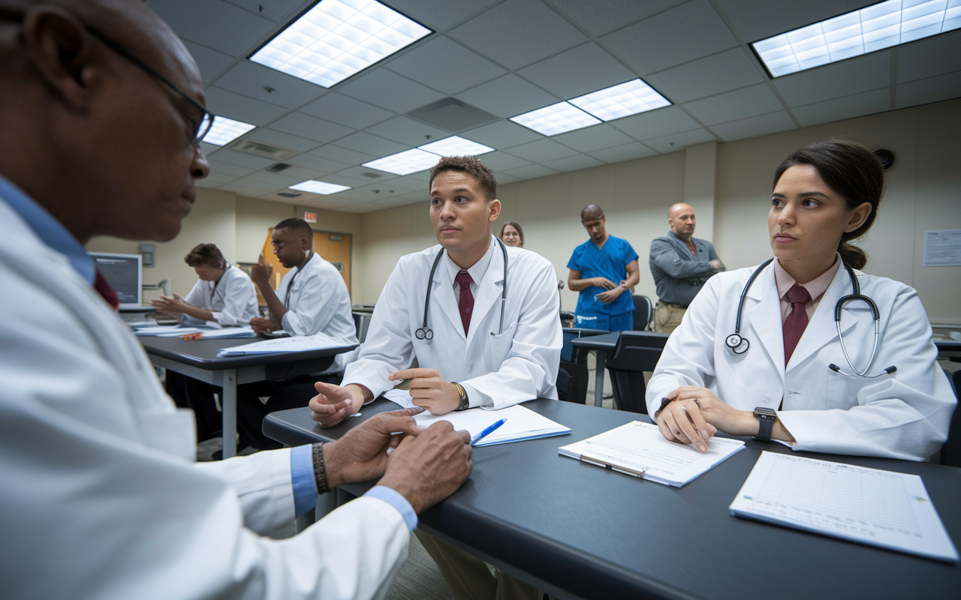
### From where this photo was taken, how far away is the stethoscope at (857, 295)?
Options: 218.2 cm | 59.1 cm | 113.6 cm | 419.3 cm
113.6 cm

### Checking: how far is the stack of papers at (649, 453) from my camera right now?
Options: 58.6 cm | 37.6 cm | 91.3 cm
91.3 cm

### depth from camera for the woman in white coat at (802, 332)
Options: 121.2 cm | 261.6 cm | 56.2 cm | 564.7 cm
121.2 cm

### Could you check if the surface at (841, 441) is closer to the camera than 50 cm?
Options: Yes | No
No

